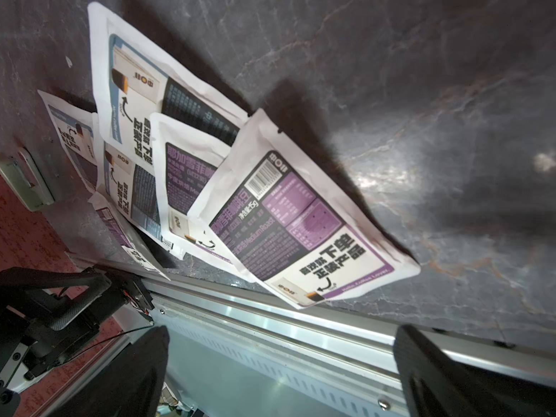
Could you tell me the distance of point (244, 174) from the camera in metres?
0.138

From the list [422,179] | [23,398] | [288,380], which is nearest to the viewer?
[422,179]

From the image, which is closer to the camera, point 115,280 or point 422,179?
point 422,179

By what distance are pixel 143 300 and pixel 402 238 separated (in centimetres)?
44.2

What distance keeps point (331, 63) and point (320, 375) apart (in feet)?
0.829

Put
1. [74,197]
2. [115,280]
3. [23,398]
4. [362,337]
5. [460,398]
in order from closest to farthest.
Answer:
1. [460,398]
2. [362,337]
3. [74,197]
4. [115,280]
5. [23,398]

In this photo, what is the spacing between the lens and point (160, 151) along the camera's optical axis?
0.161m

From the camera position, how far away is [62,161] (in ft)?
1.107

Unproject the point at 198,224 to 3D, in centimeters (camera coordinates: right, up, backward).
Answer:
(-6.0, -1.1, -18.1)

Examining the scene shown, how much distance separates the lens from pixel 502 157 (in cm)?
9.2

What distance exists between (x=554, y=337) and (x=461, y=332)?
0.037 m

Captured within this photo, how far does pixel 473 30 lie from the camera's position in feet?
0.262

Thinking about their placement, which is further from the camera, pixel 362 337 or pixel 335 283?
pixel 362 337

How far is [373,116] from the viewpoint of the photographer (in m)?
0.108

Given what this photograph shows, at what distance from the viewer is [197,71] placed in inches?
5.80

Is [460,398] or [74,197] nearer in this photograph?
[460,398]

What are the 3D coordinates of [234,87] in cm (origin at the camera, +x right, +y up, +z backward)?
(-2.6, 6.6, -13.9)

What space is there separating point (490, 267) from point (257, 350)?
25.3cm

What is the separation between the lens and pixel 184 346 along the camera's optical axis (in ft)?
1.515

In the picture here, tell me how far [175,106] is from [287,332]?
0.679 ft

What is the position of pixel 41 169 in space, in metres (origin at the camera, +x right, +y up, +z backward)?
(-0.402, 0.062, -0.403)

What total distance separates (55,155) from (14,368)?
0.848 feet

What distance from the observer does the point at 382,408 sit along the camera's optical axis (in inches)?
7.92
